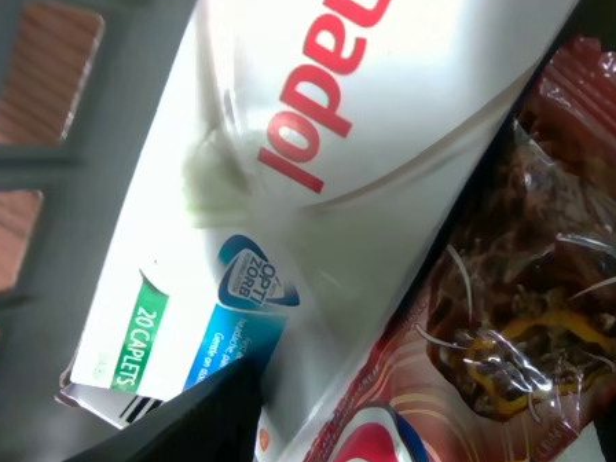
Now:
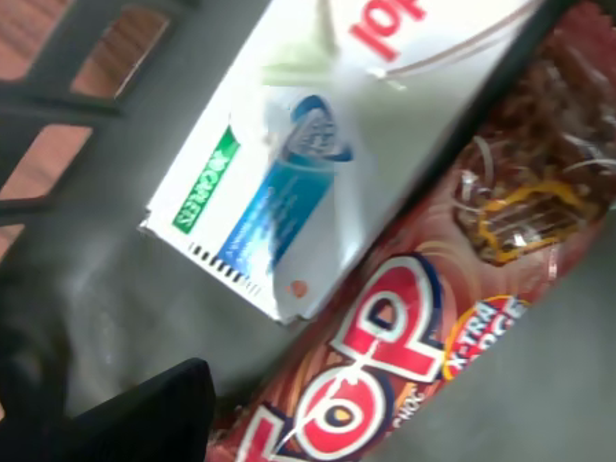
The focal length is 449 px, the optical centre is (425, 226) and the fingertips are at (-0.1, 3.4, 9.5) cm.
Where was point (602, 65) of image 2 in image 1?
out of view
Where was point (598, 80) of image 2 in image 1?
out of view
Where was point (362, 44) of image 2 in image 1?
[278, 173]
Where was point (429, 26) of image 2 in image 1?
[356, 140]
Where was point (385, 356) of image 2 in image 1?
out of view
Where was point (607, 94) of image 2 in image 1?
out of view
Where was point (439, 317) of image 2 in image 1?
out of view
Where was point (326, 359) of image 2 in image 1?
out of view
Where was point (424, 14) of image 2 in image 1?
[348, 127]
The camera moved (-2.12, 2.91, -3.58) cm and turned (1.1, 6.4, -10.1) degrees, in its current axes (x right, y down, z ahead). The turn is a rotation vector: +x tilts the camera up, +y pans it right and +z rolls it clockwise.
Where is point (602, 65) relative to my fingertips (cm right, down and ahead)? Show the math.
Match in image 1: out of view, so can't triangulate
Depth by eye ≈ 10.9 cm
Right of the camera = (x − centre x) × depth ÷ focal length = (602 − 425) × 10.9 ÷ 449 = 4.3 cm
Down from the camera = (y − centre y) × depth ÷ focal length = (65 − 226) × 10.9 ÷ 449 = -3.9 cm
Offset = (right, down, depth) − fingertips = (4.3, -3.9, 10.9) − (-0.1, 3.4, 9.5) = (4.4, -7.3, 1.4) cm
Between the fingers? no
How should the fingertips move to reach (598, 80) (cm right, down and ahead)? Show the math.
Match in image 1: out of view, so can't triangulate
Depth by eye ≈ 11.0 cm
Right of the camera = (x − centre x) × depth ÷ focal length = (598 − 425) × 11.0 ÷ 449 = 4.2 cm
Down from the camera = (y − centre y) × depth ÷ focal length = (80 − 226) × 11.0 ÷ 449 = -3.6 cm
Offset = (right, down, depth) − fingertips = (4.2, -3.6, 11.0) − (-0.1, 3.4, 9.5) = (4.3, -7.0, 1.5) cm
Between the fingers? no
